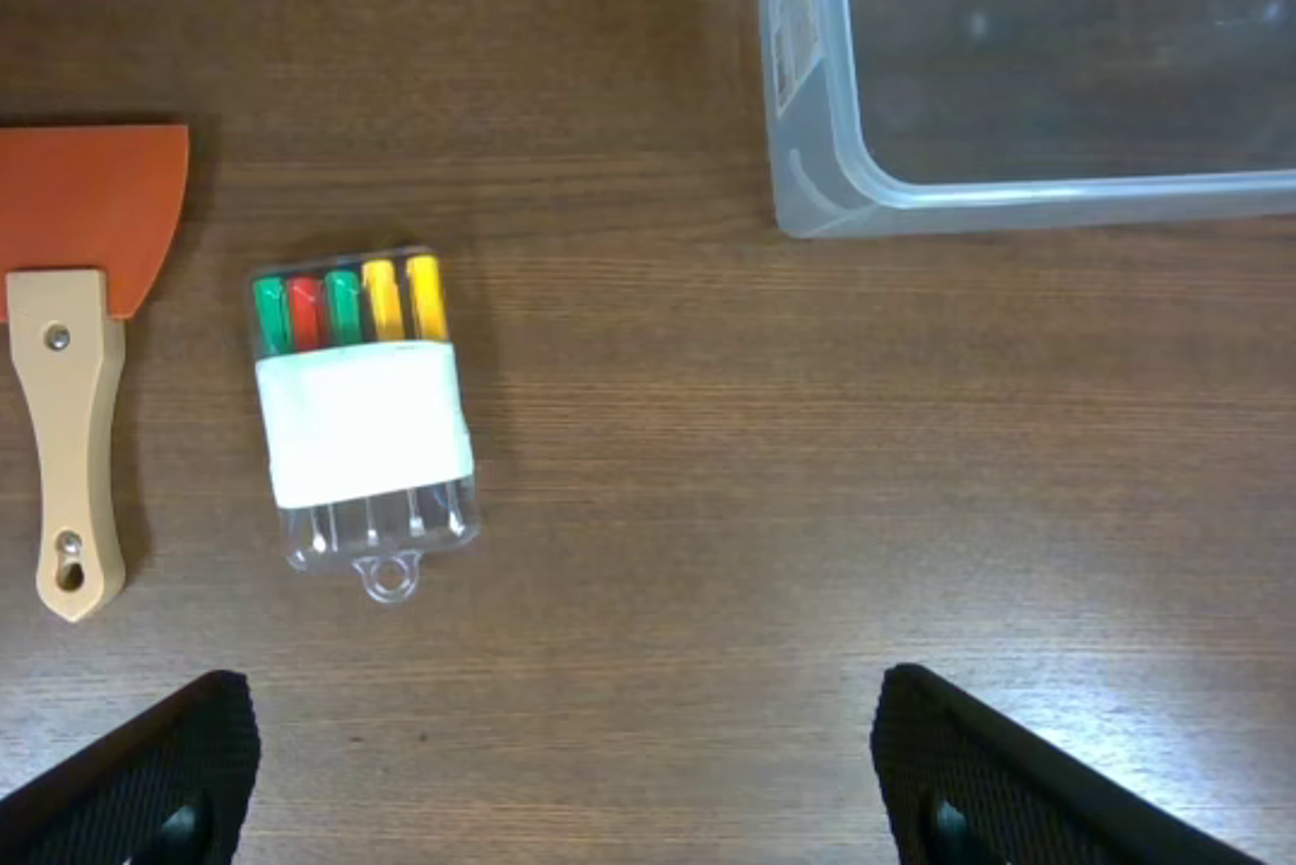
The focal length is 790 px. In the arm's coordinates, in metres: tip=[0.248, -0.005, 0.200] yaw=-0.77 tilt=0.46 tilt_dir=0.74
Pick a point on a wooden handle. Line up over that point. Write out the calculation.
Wooden handle: pixel (68, 338)
Where the gripper would land: (552, 518)
Error right in the picture ≈ -0.177 m
Error up in the picture ≈ 0.068 m
Picture right, in the arm's axes = (cos(yaw), sin(yaw)) = (cos(-0.77), sin(-0.77)) = (0.718, -0.696)
Picture up, in the arm's axes = (-sin(yaw), cos(yaw)) = (0.696, 0.718)
Move = error right × picture right + error up × picture up = -0.177 × (0.718, -0.696) + 0.068 × (0.696, 0.718) = (-0.080, 0.172) m
Target = tip + move = (0.248, -0.005) + (-0.080, 0.172) = (0.168, 0.167) m
Length of the move = √((-0.080)² + 0.172²) = 0.190 m
Lined up to begin with (within 0.02 m)? 0.190 ≥ 0.02, so no
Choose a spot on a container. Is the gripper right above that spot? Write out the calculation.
Container: pixel (367, 434)
Where the gripper would land: (552, 518)
Error right in the picture ≈ -0.065 m
Error up in the picture ≈ 0.033 m
Picture right, in the arm's axes = (cos(yaw), sin(yaw)) = (cos(-0.77), sin(-0.77)) = (0.718, -0.696)
Picture up, in the arm's axes = (-sin(yaw), cos(yaw)) = (0.696, 0.718)
Move = error right × picture right + error up × picture up = -0.065 × (0.718, -0.696) + 0.033 × (0.696, 0.718) = (-0.024, 0.069) m
Target = tip + move = (0.248, -0.005) + (-0.024, 0.069) = (0.224, 0.064) m
Length of the move = √((-0.024)² + 0.069²) = 0.073 m
Lined up (within 0.02 m)? 0.073 ≥ 0.02, so no
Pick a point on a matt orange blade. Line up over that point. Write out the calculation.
Matt orange blade: pixel (51, 198)
Where the gripper would land: (552, 518)
Error right in the picture ≈ -0.183 m
Error up in the picture ≈ 0.119 m
Picture right, in the arm's axes = (cos(yaw), sin(yaw)) = (cos(-0.77), sin(-0.77)) = (0.718, -0.696)
Picture up, in the arm's axes = (-sin(yaw), cos(yaw)) = (0.696, 0.718)
Move = error right × picture right + error up × picture up = -0.183 × (0.718, -0.696) + 0.119 × (0.696, 0.718) = (-0.049, 0.213) m
Target = tip + move = (0.248, -0.005) + (-0.049, 0.213) = (0.199, 0.208) m
Length of the move = √((-0.049)² + 0.213²) = 0.219 m
Lined up to begin with (within 0.02 m)? 0.219 ≥ 0.02, so no
